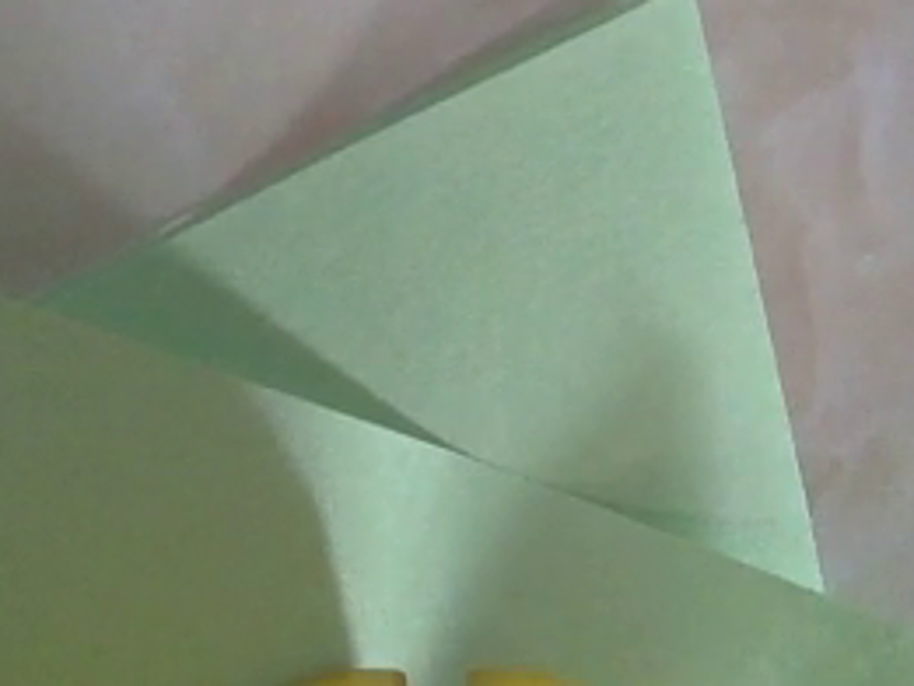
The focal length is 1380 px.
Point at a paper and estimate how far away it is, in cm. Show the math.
Pixel: (509, 278)
Edge pixels: (433, 437), (584, 26)
Size in pixels = √((584 - 433)² + (437 - 26)²) = 438 px
Physical size ≈ 3.0 cm
Distance = focal length · physical size / size in pixels = 1380 · 3.0 / 438 = 9.5 cm
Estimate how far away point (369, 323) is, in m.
0.089
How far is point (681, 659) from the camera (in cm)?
10.8
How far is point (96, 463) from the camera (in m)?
0.078
